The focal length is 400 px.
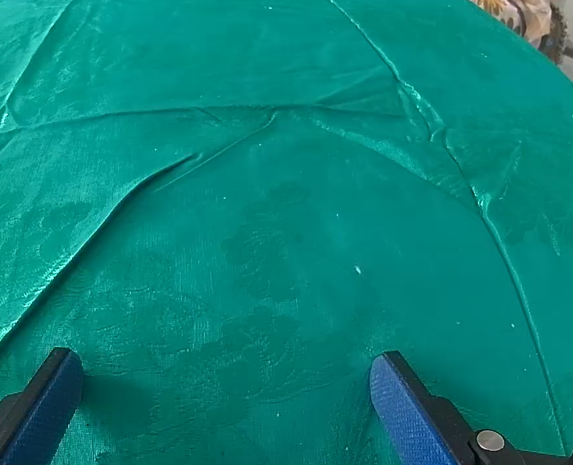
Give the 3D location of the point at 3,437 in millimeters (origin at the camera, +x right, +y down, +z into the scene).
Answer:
(-56, 42, 59)

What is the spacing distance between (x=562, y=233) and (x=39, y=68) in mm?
334

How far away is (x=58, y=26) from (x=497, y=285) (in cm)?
35.9

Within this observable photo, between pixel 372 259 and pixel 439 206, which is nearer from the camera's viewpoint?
pixel 372 259

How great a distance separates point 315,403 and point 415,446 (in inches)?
1.51

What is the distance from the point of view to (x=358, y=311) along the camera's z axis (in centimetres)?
13.5

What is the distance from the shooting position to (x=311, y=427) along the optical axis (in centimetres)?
10.8

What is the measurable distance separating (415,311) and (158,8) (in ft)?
1.013

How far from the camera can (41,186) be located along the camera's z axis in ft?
0.506

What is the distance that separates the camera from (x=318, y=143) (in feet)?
0.623

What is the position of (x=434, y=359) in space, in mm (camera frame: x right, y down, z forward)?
(51, 42, 126)

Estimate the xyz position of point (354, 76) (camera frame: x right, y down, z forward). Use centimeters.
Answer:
(4.5, -9.8, 24.0)

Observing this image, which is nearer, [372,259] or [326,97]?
[372,259]

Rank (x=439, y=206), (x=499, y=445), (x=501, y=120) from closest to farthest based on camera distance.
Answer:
(x=499, y=445)
(x=439, y=206)
(x=501, y=120)

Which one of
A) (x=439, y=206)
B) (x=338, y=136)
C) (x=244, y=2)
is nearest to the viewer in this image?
(x=439, y=206)

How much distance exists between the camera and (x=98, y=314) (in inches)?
4.78

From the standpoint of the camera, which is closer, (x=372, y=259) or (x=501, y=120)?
(x=372, y=259)

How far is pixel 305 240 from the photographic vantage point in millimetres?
151

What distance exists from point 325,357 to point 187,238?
0.216 ft

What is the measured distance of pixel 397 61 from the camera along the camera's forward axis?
0.267 meters

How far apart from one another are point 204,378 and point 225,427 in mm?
16

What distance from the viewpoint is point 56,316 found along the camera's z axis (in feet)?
0.387

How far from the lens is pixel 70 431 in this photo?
9.6 centimetres
